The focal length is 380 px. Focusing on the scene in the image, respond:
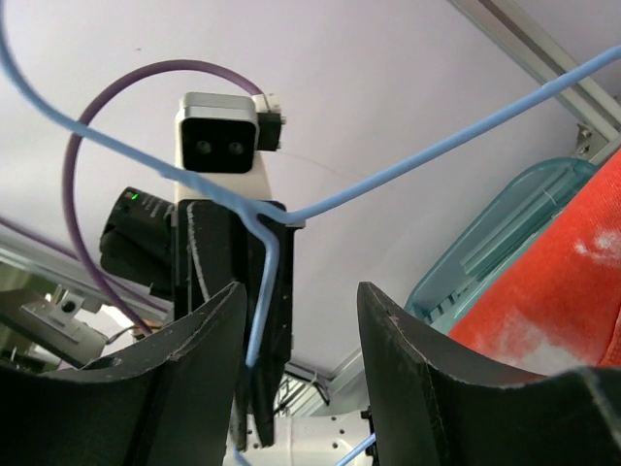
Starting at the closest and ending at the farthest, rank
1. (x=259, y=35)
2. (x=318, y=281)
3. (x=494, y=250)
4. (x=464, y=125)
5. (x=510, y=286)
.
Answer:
(x=510, y=286)
(x=259, y=35)
(x=464, y=125)
(x=494, y=250)
(x=318, y=281)

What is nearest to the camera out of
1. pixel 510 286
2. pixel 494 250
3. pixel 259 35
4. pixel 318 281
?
pixel 510 286

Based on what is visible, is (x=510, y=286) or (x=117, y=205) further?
(x=117, y=205)

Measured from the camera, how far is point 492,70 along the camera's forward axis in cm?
52.7

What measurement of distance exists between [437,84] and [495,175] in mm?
188

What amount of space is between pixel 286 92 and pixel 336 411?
0.670m

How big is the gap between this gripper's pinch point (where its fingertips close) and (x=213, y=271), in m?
0.065

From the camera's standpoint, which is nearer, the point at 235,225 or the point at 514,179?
the point at 235,225

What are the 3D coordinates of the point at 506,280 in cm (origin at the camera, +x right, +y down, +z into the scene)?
(8.9, 2.0, 17.1)

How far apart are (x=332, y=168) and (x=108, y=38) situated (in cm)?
36.6

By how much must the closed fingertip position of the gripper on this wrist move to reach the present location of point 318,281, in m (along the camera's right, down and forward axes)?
(0.020, 0.068, 0.601)

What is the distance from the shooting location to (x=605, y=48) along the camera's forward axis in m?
0.511

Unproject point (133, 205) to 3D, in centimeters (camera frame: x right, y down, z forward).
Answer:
(-13.0, -2.3, 27.8)

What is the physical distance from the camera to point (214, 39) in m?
0.515

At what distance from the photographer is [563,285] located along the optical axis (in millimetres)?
151

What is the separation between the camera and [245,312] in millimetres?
142

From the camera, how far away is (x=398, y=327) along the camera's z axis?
0.098m

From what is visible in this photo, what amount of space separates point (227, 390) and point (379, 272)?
0.651 meters

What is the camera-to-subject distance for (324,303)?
78.3 cm

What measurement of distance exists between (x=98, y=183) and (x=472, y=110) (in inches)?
23.71

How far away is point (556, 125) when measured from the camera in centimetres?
56.7

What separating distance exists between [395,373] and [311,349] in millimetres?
801

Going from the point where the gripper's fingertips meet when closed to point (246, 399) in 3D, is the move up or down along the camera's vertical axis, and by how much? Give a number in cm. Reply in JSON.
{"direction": "down", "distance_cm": 4.8}

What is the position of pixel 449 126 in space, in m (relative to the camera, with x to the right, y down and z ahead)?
(0.212, -0.167, 0.576)

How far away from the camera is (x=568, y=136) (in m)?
0.574

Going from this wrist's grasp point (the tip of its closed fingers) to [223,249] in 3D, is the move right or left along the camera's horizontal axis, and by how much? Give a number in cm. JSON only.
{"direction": "left", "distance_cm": 4.2}

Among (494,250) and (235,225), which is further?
(494,250)
